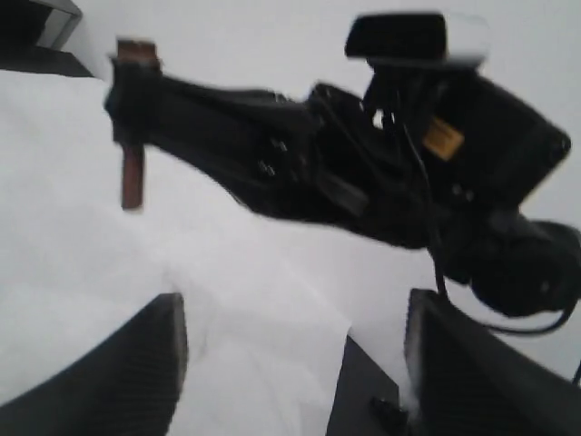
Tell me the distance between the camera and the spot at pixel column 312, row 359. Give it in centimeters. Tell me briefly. Depth: 56.2 cm.
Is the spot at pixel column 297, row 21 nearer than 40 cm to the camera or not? nope
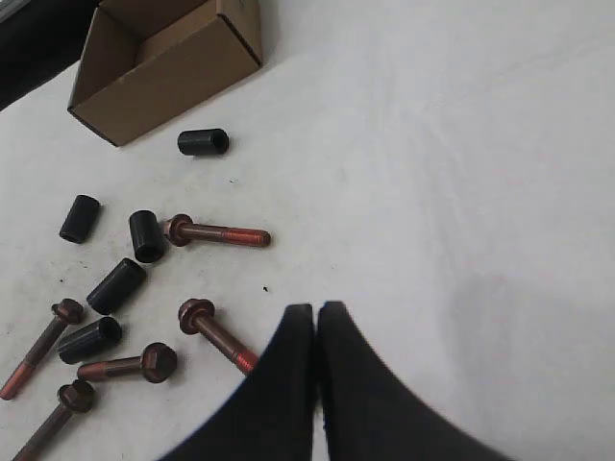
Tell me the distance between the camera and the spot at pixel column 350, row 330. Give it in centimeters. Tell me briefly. Depth: 10.5 cm.
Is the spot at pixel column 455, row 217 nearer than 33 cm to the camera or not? yep
